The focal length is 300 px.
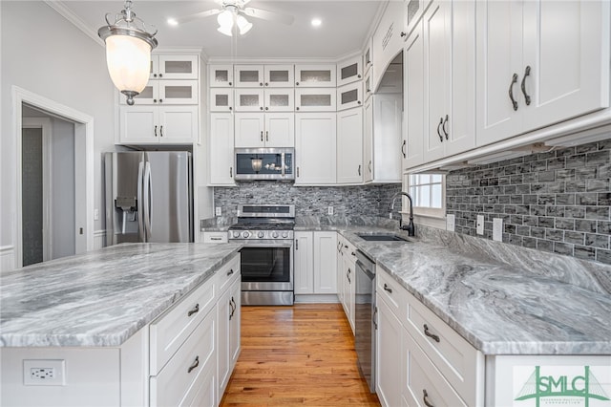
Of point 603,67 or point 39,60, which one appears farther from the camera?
point 39,60

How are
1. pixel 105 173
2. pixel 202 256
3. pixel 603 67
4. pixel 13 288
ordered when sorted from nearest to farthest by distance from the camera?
pixel 603 67 → pixel 13 288 → pixel 202 256 → pixel 105 173

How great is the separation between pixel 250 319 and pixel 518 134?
9.53 feet

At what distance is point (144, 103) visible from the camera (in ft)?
11.8

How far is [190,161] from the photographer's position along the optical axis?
137 inches

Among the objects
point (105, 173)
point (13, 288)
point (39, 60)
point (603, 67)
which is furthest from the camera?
point (105, 173)

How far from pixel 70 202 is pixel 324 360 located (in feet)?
9.70

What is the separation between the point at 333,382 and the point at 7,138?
115 inches

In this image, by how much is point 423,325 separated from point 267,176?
2950 mm

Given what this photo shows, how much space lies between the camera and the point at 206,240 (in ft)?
11.6

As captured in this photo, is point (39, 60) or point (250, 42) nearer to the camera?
point (39, 60)

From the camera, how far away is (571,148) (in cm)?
119

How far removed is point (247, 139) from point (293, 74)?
40.0 inches

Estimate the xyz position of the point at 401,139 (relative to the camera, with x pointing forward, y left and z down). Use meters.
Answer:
(3.16, -1.00, -0.66)

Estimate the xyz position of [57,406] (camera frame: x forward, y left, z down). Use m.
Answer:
(0.88, 0.72, 0.59)

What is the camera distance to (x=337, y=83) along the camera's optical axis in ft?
12.6

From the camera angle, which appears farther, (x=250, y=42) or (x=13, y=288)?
(x=250, y=42)

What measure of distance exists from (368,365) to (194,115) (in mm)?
3172

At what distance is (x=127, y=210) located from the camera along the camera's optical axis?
333 centimetres

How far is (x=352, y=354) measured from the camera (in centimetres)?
246

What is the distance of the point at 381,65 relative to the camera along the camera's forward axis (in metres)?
2.74

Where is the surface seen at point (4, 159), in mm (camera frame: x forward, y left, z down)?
(2193, 2184, -322)

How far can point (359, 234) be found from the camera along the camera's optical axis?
3.12 metres
